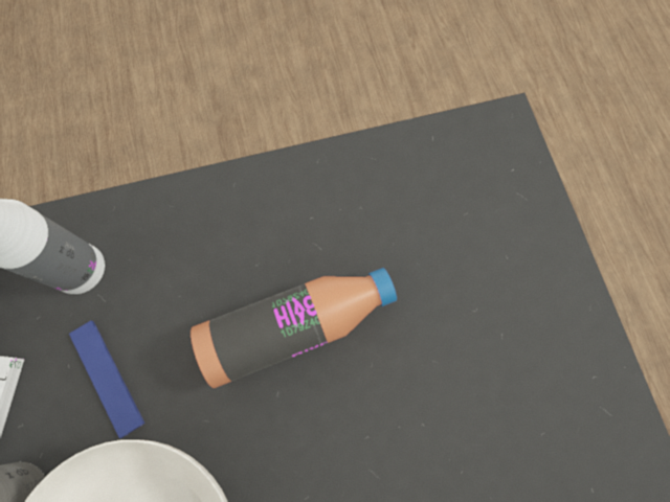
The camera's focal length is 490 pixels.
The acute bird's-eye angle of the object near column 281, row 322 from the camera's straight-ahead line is 71°.
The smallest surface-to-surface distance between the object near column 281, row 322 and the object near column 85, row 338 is 6.9 centimeters.
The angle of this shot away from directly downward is 17°.
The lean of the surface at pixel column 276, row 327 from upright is 81°.
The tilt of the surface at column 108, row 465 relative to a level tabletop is 56°.
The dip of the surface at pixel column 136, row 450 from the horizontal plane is 63°.
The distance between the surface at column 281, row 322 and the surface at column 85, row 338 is 18.3 centimeters.
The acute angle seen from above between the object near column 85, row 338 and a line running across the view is 57°.
